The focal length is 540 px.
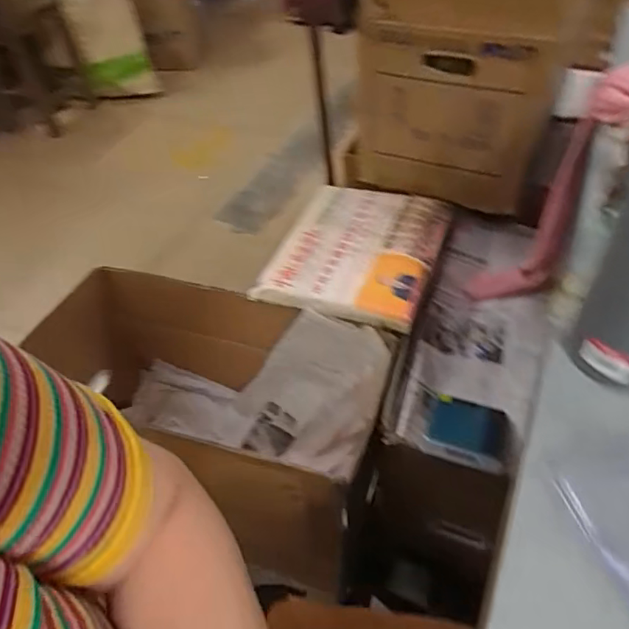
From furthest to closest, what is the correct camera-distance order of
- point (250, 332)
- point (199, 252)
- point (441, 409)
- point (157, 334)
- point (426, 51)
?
point (199, 252)
point (157, 334)
point (250, 332)
point (426, 51)
point (441, 409)

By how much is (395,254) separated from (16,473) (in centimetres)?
82.8

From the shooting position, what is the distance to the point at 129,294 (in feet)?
3.70

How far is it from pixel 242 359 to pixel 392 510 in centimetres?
43.7

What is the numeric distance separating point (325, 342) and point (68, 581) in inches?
28.72

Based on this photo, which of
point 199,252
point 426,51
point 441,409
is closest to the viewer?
point 441,409

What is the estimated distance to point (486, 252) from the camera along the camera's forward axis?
108.2cm

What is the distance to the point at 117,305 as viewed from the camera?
115.5 centimetres

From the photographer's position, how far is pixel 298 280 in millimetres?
943

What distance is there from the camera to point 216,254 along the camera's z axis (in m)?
2.05

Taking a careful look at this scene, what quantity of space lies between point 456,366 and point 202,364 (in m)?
0.59

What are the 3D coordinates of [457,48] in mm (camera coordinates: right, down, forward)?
(236, -442, 895)

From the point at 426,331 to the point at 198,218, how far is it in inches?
54.24

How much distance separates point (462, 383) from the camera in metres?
0.88

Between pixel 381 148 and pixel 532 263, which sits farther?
pixel 381 148

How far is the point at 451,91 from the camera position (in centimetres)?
95.7

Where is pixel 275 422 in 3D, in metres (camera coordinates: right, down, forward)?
(-0.085, 0.238, 1.193)

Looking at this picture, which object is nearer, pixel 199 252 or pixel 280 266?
pixel 280 266

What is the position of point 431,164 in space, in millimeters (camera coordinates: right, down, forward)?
(233, -299, 1076)

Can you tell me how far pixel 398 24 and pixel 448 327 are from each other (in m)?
0.53

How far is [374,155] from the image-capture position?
1118 millimetres

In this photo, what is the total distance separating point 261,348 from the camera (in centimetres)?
110.6

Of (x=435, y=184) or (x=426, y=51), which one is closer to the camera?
(x=426, y=51)
